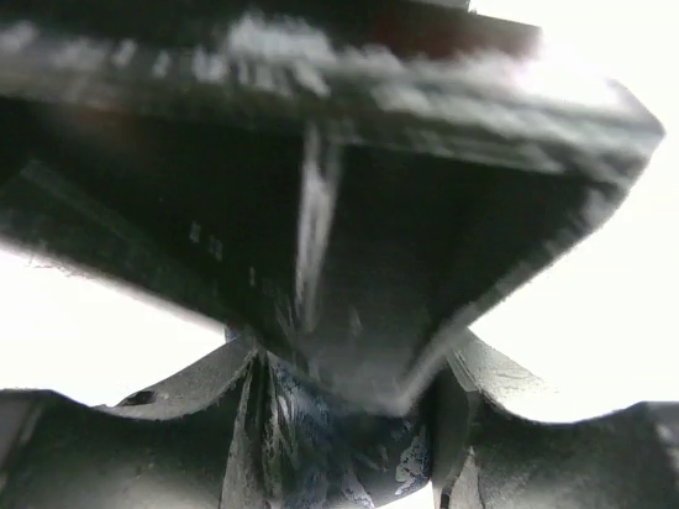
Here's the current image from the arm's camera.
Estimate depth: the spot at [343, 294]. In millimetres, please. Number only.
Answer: 73
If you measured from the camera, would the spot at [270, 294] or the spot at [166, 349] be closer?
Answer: spot at [270, 294]
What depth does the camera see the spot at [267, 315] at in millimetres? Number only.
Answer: 79
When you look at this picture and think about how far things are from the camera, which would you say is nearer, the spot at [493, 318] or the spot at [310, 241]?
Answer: spot at [310, 241]
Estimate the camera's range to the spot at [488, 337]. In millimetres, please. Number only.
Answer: 170
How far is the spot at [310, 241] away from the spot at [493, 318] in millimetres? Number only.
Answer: 121
